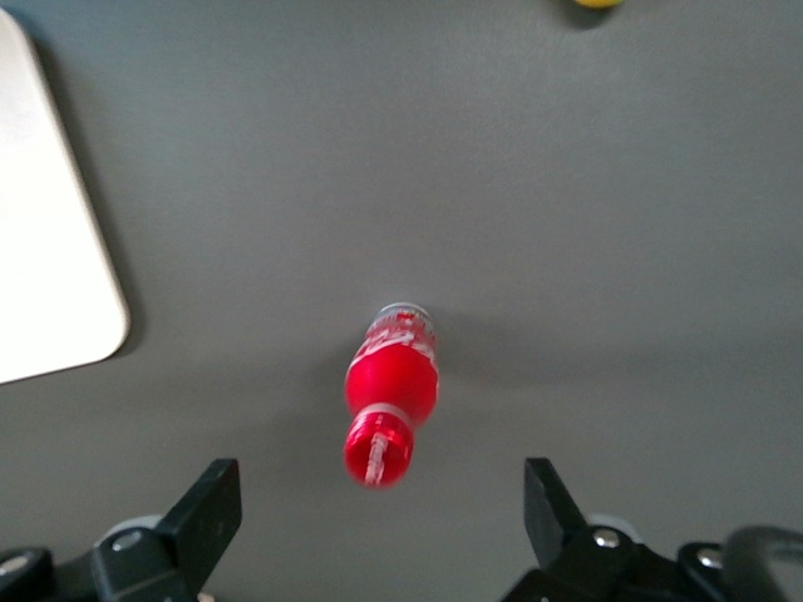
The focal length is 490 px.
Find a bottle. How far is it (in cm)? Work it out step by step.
Pixel: (392, 376)
Opposite edges: (345, 394), (435, 395)
Span in pixels = √((435 - 345)² + (395 - 394)²) = 90 px
True span ≈ 4.5 cm
Distance from the camera = focal length · true span / span in pixels = 490 · 4.5 / 90 = 24.5 cm
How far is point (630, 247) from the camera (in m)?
0.343
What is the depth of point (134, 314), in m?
0.364
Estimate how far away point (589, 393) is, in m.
0.365
